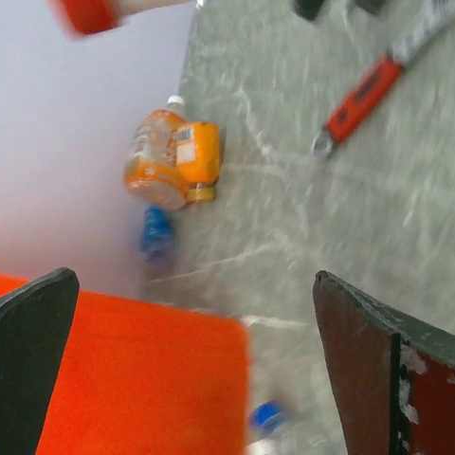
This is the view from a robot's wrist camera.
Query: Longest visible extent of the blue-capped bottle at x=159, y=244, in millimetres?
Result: It's about 104 millimetres long.
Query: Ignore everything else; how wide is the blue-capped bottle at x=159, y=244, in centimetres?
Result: Close to 5.6 centimetres.
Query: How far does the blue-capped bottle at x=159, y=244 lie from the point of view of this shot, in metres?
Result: Its depth is about 0.686 metres.
